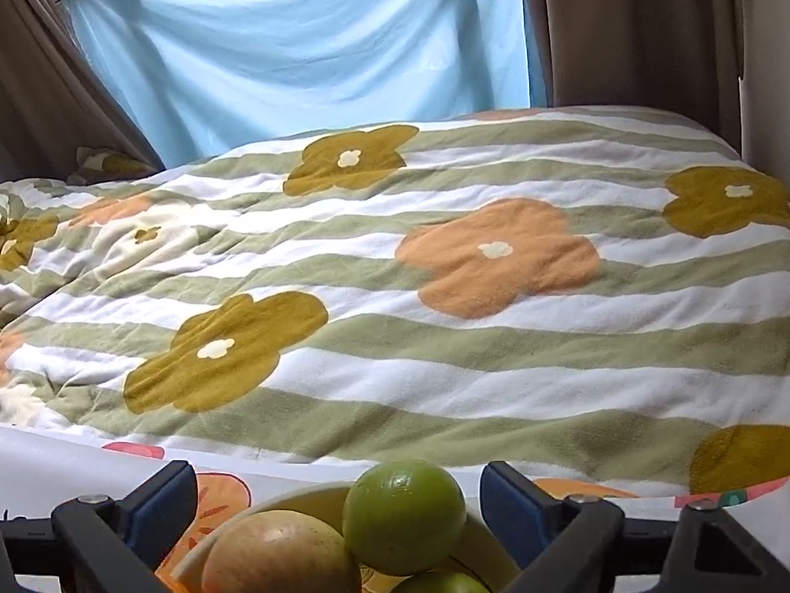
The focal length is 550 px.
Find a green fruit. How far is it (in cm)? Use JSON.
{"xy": [402, 510], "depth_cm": 22.0}
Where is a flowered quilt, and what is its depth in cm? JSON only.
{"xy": [570, 293], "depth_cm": 65.3}
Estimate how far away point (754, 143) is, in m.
0.909
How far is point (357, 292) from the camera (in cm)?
75.9
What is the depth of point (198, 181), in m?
1.230
